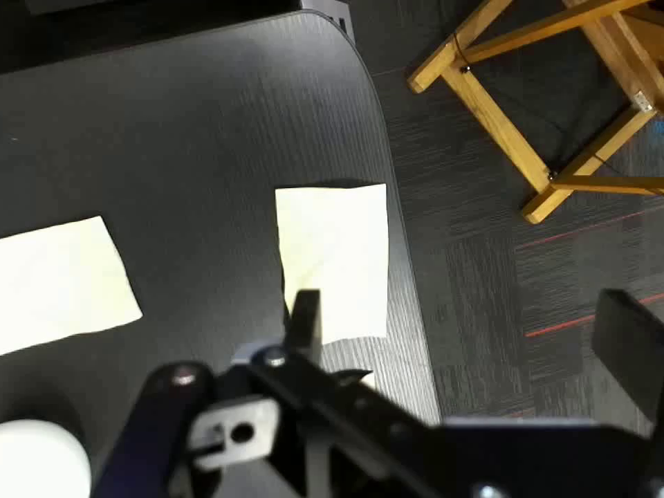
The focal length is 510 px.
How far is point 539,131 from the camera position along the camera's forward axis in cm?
142.1

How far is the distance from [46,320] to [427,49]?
1.124m

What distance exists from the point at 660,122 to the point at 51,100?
5.118 feet

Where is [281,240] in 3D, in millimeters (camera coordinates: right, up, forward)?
(-50, 9, 512)

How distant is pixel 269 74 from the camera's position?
1.517 ft

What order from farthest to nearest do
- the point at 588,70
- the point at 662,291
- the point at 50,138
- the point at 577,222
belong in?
the point at 662,291 → the point at 577,222 → the point at 588,70 → the point at 50,138

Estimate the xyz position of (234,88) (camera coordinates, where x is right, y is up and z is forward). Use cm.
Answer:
(-8.7, 14.5, 46.2)

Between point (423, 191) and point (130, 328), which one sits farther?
point (423, 191)

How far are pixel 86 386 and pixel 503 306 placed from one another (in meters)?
1.302

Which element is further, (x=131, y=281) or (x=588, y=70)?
(x=588, y=70)

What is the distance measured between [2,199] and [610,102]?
4.879ft

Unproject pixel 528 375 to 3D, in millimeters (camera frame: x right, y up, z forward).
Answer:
(659, -423, 1664)

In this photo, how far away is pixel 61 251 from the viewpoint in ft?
1.578

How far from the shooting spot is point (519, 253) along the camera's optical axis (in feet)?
4.975

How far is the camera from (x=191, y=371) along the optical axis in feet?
0.358

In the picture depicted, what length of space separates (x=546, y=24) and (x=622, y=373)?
0.955 meters

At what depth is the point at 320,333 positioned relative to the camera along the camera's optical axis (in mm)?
144

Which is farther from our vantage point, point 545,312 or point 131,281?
point 545,312

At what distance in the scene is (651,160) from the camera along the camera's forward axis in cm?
146.0

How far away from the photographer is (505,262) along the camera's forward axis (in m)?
1.522

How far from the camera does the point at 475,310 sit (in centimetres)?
156.2

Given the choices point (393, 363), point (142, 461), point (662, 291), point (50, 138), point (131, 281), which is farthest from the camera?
point (662, 291)

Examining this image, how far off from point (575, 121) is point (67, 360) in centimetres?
140.1
